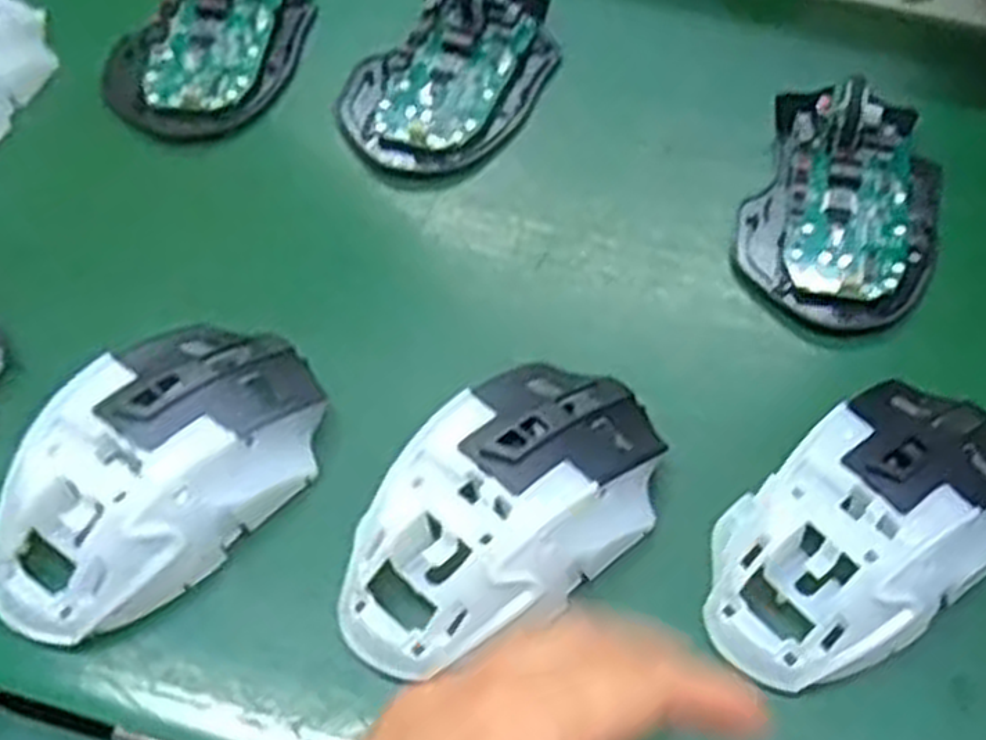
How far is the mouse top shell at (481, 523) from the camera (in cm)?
32.4
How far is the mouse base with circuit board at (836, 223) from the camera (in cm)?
40.5
